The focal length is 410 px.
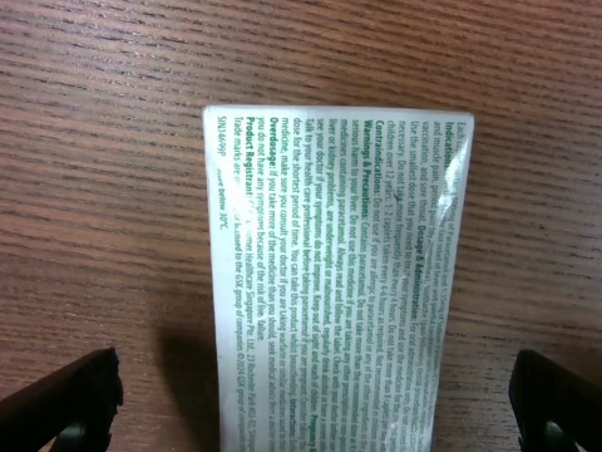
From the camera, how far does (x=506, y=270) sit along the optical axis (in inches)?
4.32

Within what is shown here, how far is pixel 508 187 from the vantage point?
0.104m

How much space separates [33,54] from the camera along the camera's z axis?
0.329 feet

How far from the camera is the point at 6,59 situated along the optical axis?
0.101 meters

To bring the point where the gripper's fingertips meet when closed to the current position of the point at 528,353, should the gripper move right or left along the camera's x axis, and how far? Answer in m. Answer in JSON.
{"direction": "right", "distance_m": 0.047}

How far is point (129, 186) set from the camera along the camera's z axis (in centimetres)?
10.7

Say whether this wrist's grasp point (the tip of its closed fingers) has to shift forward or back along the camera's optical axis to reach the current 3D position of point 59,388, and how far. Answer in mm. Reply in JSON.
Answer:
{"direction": "back", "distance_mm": 19}

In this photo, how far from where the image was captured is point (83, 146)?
0.105 meters

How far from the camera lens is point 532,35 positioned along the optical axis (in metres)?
0.095

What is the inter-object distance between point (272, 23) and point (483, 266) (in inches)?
3.28

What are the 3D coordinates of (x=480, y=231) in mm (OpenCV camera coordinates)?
(49, 2, 107)

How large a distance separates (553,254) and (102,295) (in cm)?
12.5

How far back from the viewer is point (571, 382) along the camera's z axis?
7.3 cm

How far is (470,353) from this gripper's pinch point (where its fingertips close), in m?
0.051

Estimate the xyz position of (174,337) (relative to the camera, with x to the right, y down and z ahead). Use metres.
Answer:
(-0.036, 0.031, 0.116)

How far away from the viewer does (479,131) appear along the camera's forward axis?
0.332ft

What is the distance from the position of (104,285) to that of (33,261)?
0.020 metres

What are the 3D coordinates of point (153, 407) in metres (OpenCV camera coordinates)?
(-0.044, 0.054, 0.122)

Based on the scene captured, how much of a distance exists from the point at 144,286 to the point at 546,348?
0.381 feet

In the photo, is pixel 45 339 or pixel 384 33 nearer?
pixel 384 33

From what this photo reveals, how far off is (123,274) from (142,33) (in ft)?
0.202

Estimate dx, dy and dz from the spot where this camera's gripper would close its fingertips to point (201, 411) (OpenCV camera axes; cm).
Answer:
(-3.3, 2.1, 2.7)

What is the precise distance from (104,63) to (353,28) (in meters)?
0.061

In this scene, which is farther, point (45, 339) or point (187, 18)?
point (45, 339)
